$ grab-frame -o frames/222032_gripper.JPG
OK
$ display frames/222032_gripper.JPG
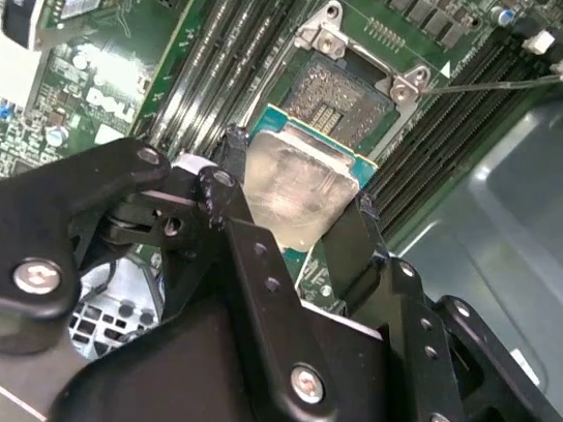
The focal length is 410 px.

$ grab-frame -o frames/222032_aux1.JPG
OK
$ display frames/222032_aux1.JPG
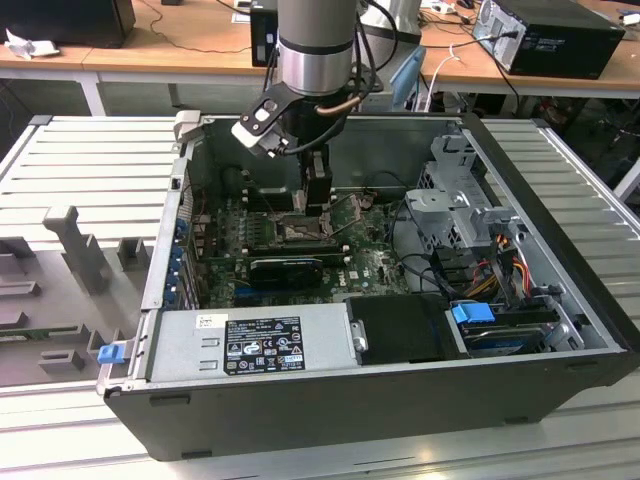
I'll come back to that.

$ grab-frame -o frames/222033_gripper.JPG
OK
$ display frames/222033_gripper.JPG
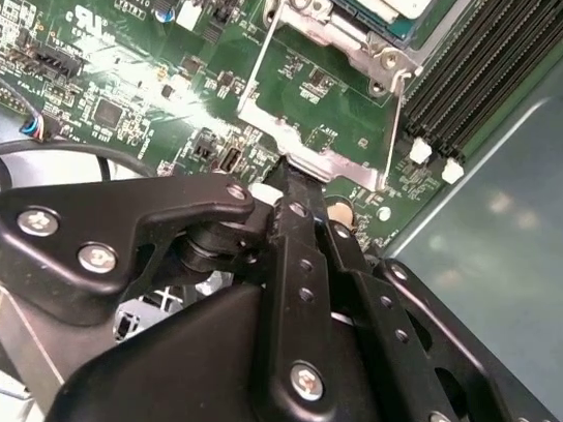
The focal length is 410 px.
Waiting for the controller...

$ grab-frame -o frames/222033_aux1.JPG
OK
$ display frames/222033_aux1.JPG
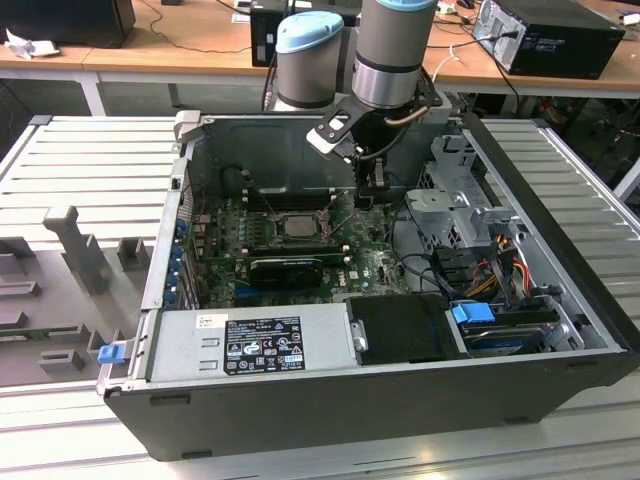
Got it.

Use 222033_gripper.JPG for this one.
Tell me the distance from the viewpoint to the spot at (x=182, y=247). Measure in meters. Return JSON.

{"value_m": 0.11}

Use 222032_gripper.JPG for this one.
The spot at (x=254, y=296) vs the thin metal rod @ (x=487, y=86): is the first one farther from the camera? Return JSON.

{"value": false}

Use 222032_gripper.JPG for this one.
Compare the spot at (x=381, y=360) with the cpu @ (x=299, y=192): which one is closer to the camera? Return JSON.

{"value": "spot at (x=381, y=360)"}

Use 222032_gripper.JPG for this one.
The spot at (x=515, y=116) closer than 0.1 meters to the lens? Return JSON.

{"value": false}

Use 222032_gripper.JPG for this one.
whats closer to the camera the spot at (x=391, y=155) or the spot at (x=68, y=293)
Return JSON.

{"value": "spot at (x=68, y=293)"}

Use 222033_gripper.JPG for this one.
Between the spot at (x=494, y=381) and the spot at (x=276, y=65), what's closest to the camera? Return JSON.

{"value": "spot at (x=494, y=381)"}

